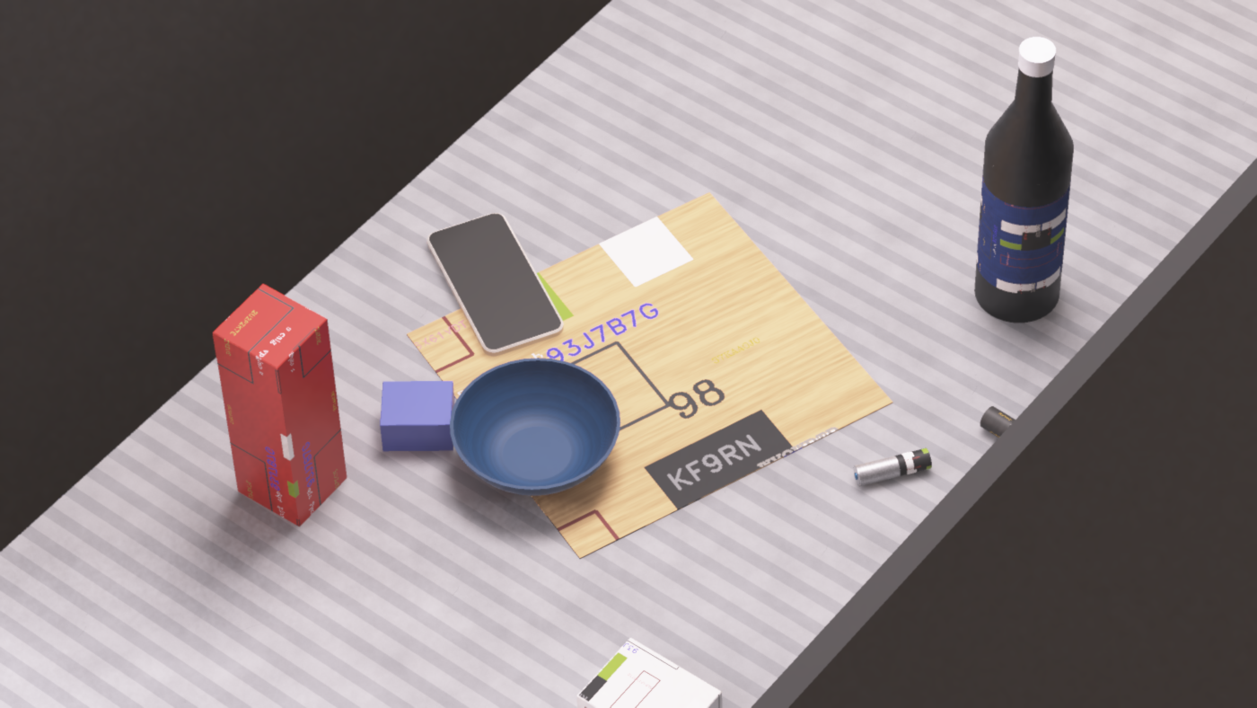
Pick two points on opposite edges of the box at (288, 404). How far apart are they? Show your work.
Real size ≈ 9.3 cm
Endpoints: (226, 413), (337, 397)
Size in the image = √((337 - 226)² + (413 - 397)²) = 112 px
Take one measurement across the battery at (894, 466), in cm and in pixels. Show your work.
Real size ≈ 6.7 cm
Endpoints: (855, 476), (930, 457)
Size in the image = √((930 - 855)² + (476 - 457)²) = 77 px
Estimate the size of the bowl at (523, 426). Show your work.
Real size ≈ 14.5 cm
Endpoints: (450, 426), (619, 426)
Size in the image = 619 - 450 = 169 px
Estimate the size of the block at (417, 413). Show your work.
Real size ≈ 6.0 cm
Endpoints: (417, 381), (417, 450)
Size in the image = 450 - 381 = 69 px
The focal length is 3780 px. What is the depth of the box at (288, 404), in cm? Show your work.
Distance from the camera = focal length × real size / size in the image = 3780 × 9.3 / 112 = 313.9 cm
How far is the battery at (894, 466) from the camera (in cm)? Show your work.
Distance from the camera = focal length × real size / size in the image = 3780 × 6.7 / 77 = 328.9 cm
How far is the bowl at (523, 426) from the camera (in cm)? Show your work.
Distance from the camera = focal length × real size / size in the image = 3780 × 14.5 / 169 = 324.3 cm
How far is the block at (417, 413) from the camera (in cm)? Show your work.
Distance from the camera = focal length × real size / size in the image = 3780 × 6.0 / 69 = 328.7 cm
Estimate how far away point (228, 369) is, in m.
3.101
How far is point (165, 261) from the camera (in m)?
3.619
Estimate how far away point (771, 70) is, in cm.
355.1
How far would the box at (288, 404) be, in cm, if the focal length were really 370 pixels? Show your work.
Distance from the camera = focal length × real size / size in the image = 370 × 9.3 / 112 = 30.7 cm
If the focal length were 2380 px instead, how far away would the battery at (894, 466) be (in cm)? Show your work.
Distance from the camera = focal length × real size / size in the image = 2380 × 6.7 / 77 = 207.1 cm
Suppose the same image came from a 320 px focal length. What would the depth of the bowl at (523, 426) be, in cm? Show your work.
Distance from the camera = focal length × real size / size in the image = 320 × 14.5 / 169 = 27.5 cm
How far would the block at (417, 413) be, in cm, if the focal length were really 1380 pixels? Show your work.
Distance from the camera = focal length × real size / size in the image = 1380 × 6.0 / 69 = 120.0 cm
